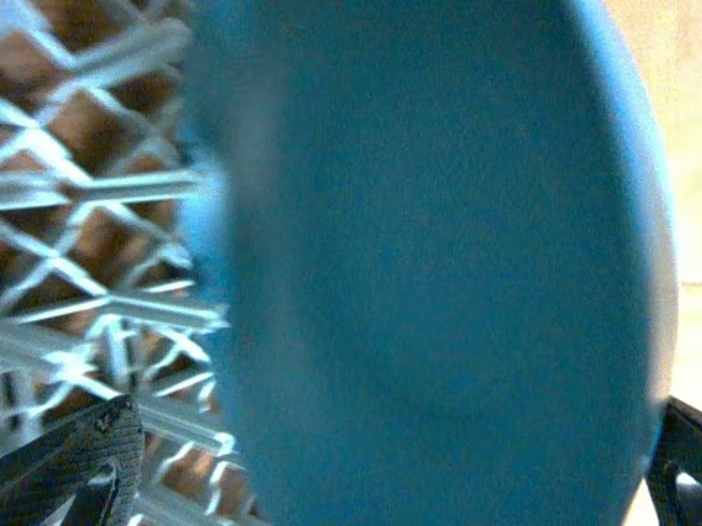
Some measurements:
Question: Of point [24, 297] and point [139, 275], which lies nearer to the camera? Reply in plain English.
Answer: Should be point [24, 297].

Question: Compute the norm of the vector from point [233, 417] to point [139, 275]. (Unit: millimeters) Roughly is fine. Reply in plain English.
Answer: Approximately 91 millimetres.

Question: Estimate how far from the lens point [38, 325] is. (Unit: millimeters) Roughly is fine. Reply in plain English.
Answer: I'd estimate 214 millimetres.

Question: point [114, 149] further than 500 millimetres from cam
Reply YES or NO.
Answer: NO

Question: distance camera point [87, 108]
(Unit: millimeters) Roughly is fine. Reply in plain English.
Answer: Around 218 millimetres.

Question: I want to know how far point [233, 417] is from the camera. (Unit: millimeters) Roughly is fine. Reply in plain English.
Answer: 203 millimetres, roughly.

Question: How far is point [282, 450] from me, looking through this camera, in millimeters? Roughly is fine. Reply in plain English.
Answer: Estimated at 180 millimetres.

